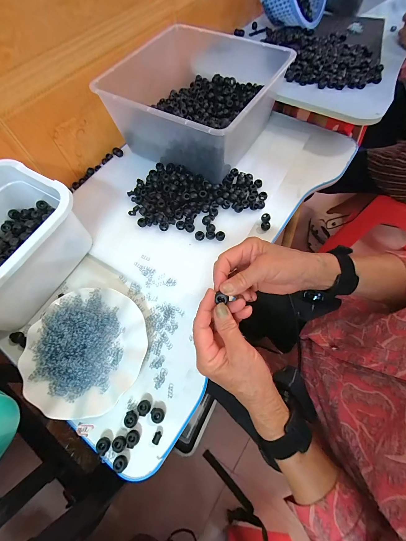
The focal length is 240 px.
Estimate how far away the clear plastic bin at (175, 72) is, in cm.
52.5
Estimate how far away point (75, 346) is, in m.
0.345
